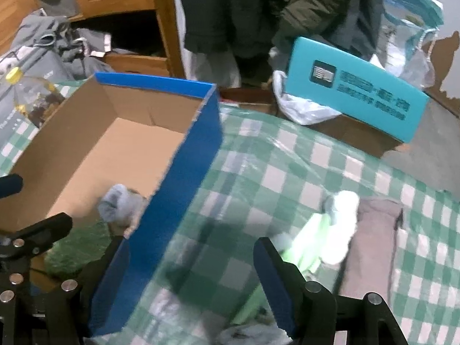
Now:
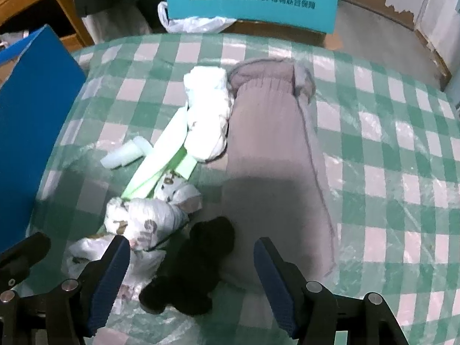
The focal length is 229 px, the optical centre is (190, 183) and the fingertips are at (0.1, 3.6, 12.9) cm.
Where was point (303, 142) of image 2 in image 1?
[390, 263]
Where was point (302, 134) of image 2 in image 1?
[391, 257]
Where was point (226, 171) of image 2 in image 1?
[339, 272]
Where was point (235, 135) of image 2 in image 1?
[353, 249]
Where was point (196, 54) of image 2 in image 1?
[327, 159]
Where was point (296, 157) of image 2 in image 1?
[384, 273]
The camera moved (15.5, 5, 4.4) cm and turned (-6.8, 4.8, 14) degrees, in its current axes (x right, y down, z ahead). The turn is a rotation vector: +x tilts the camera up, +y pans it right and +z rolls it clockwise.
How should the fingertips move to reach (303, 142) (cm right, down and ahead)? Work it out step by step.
In image 1: (390, 263)
Lens distortion: too large to triangulate
Depth by eye: about 17.8 cm
Right of the camera: about 9.7 cm
Down from the camera: about -3.5 cm
Offset = (right, down, depth) - fingertips = (9.7, -3.5, 17.8) - (0.1, 3.6, 12.9) = (9.6, -7.1, 4.9) cm
If I closed now, would that point be between the fingertips? no
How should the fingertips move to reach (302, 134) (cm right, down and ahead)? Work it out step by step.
In image 1: (391, 257)
Lens distortion: too large to triangulate
Depth by eye: about 17.8 cm
Right of the camera: about 9.7 cm
Down from the camera: about -4.2 cm
Offset = (right, down, depth) - fingertips = (9.7, -4.2, 17.8) - (0.1, 3.6, 12.9) = (9.6, -7.8, 4.9) cm
If I closed now, would that point be between the fingertips? no
